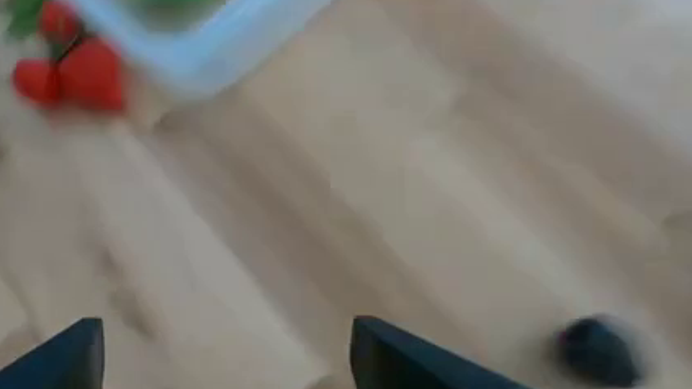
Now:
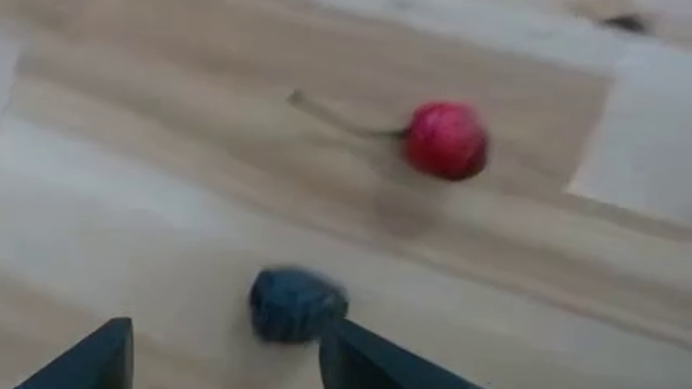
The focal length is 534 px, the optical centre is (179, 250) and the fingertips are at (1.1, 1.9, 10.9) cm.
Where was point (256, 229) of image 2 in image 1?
[574, 286]
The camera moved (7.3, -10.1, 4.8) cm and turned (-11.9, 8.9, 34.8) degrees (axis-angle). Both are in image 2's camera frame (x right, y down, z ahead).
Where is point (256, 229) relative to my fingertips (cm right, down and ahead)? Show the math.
Same point in image 1: (574, 286)
Lens distortion: small
Corrected for the turn = (574, 286) rotated by (11.9, -8.9, -34.8) degrees = (399, -17)
Parallax in y = -17 − 229 = -246 px
Pixels from centre = -17 − 250 = -267 px
Depth = (focal length × move down − pixels from centre × move ahead) / parallax = (534 × (-10.1) − (-267) × 4.8) / (-246) = (-5393.4 − (-1281.6)) / (-246) = -4111.8 / (-246) = 16.7 cm
Right of the camera = (x − centre x) × depth / focal length = (256 − 179) × 16.7 / 534 = 2.4 cm
Down from the camera = (y − centre y) × depth / focal length = (229 − 250) × 16.7 / 534 = -0.7 cm
From the fingertips = (right, down, depth) − fingertips = (2.4, -0.7, 16.7) − (1.1, 1.9, 10.9) = (1.3, -2.6, 5.8) cm
Would the fingertips close on that exact spot? no
